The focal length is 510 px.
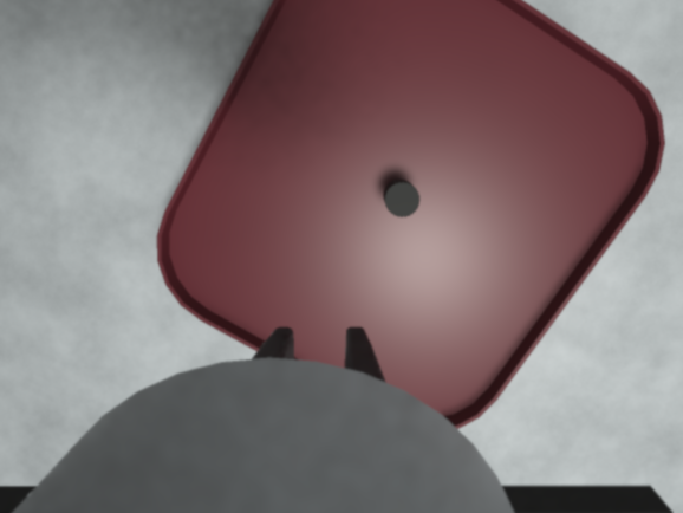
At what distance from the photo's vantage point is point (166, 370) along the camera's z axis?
1.424 feet

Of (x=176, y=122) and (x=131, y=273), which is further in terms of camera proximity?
(x=131, y=273)

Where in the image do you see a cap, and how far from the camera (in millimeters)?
(401,197), 359 millimeters

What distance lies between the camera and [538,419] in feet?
1.417

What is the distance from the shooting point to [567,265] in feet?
1.300

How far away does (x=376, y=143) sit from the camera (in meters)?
0.380

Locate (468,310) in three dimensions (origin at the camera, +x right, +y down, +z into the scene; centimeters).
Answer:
(10.3, 4.3, 40.8)

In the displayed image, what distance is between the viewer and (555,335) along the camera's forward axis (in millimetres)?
413

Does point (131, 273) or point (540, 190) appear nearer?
point (540, 190)

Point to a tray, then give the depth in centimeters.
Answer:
[437,118], 37.4 centimeters

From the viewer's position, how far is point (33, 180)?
1.312 feet

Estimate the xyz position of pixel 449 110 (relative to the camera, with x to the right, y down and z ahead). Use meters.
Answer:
(0.080, -0.108, 0.372)

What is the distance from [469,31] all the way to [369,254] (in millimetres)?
180

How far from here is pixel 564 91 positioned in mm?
366

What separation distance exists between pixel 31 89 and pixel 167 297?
186mm

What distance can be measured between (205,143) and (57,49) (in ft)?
0.432

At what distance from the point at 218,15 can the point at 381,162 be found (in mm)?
159

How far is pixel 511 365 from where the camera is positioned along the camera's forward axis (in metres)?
0.408
